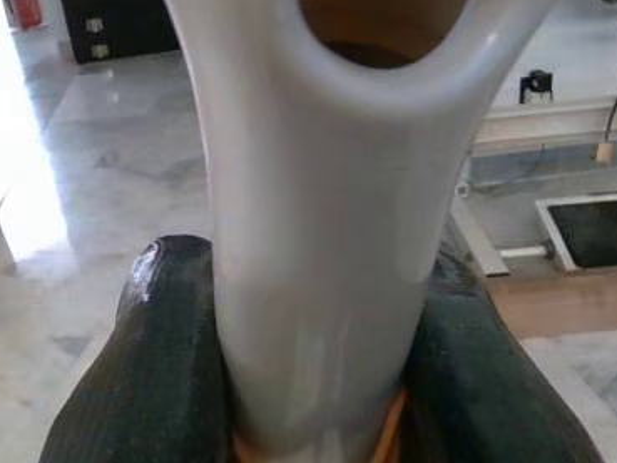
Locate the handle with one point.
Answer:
[325, 157]

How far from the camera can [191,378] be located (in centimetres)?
6.2

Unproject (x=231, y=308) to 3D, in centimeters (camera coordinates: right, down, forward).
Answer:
(-0.7, 0.7, 6.5)

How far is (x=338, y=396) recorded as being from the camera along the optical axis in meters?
0.071

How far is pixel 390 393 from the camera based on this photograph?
73 mm

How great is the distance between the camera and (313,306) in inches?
2.42

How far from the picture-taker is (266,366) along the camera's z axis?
6.7cm

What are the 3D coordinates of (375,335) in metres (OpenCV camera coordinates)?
(0.006, 0.010, 0.066)

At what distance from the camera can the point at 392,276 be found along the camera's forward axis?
2.42 inches

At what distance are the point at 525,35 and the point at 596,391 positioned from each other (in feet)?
4.059

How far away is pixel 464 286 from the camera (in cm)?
8.4

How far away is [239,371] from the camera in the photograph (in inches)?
2.71
